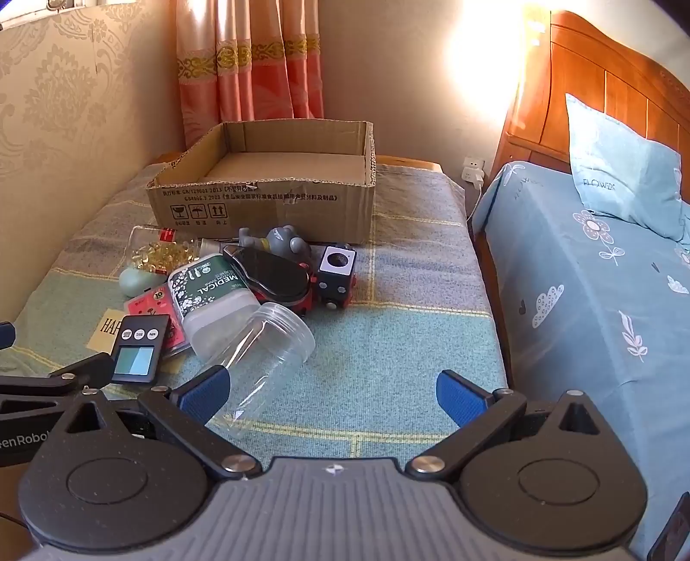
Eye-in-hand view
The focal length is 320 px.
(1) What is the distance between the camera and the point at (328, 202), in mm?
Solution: 308mm
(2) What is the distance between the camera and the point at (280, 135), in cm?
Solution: 48.4cm
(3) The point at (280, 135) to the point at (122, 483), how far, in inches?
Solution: 21.2in
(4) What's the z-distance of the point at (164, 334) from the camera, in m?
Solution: 0.241m
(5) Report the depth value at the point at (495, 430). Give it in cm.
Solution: 6.5cm
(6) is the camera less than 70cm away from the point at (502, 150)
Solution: no
